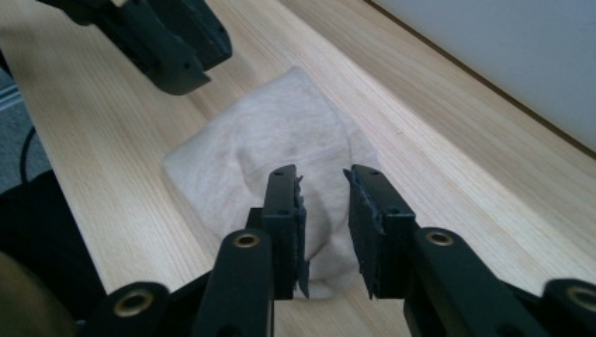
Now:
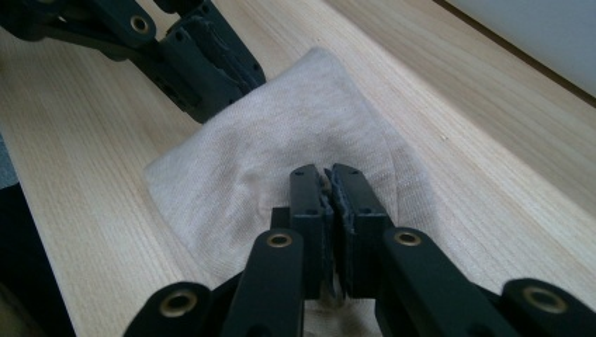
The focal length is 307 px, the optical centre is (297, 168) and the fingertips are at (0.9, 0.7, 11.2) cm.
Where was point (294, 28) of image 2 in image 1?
[280, 44]
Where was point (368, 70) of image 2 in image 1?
[341, 80]
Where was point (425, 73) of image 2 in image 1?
[386, 81]
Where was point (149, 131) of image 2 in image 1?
[161, 130]
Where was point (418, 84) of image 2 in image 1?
[380, 90]
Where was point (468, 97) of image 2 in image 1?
[420, 100]
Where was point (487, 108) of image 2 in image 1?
[434, 109]
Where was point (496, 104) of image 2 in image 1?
[442, 105]
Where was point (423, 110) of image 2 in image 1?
[383, 110]
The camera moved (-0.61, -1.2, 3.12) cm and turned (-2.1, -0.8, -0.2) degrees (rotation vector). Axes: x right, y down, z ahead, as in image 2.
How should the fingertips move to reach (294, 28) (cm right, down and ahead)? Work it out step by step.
In image 1: (280, 44)
Lens distortion: small
With the camera's turn undone = (280, 44) rotated by (2.1, 0.8, 0.2) degrees = (285, 31)
Parallax in x = 285 - 294 = -9 px, too small to triangulate
Depth ≈ 16.4 cm
Right of the camera = (x - centre x) × depth / focal length = (294 - 297) × 16.4 / 307 = -0.2 cm
Down from the camera = (y - centre y) × depth / focal length = (28 - 168) × 16.4 / 307 = -7.5 cm
Offset = (right, down, depth) - fingertips = (-0.2, -7.5, 16.4) - (0.9, 0.7, 11.2) = (-1.1, -8.2, 5.2) cm
Between the fingers? no
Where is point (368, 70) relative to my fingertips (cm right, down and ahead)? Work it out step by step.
In image 1: (341, 80)
Lens distortion: small
With the camera's turn undone = (341, 80) rotated by (2.1, 0.8, 0.2) degrees = (346, 68)
Parallax in x = 346 - 368 = -22 px
Pixels from centre = 346 - 297 = 49 px
Depth = (focal length × move right - pixels from centre × move ahead) / parallax = (307 × (-0.61) - 49 × 3.12) / (-22) = (-187.27 - 152.88) / (-22) = -340.15 / (-22) = 15.5 cm
Right of the camera = (x - centre x) × depth / focal length = (368 - 297) × 15.5 / 307 = 3.6 cm
Down from the camera = (y - centre y) × depth / focal length = (70 - 168) × 15.5 / 307 = -4.9 cm
Offset = (right, down, depth) - fingertips = (3.6, -4.9, 15.5) - (0.9, 0.7, 11.2) = (2.7, -5.6, 4.3) cm
Between the fingers? no
